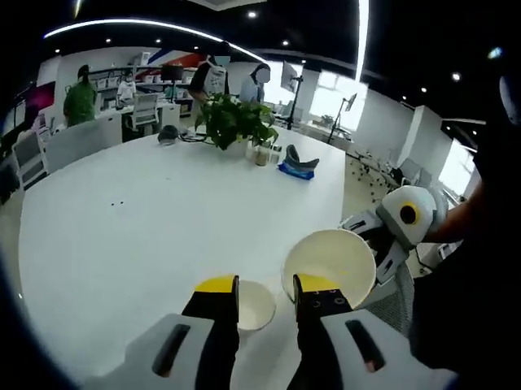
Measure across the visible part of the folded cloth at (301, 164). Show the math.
Physical size ≈ 15.1 cm
Edges: (285, 157), (314, 171)
Size in the image = √((314 - 285)² + (171 - 157)²) = 32 px
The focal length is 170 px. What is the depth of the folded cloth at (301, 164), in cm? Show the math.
Distance = focal length · physical size / size in the image = 170 · 15.1 / 32 = 80.2 cm
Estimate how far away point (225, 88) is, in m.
1.474
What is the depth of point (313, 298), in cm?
7.4
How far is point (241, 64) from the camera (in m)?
5.047
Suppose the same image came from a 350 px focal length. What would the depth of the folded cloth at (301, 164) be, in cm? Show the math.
Distance = focal length · physical size / size in the image = 350 · 15.1 / 32 = 165.2 cm
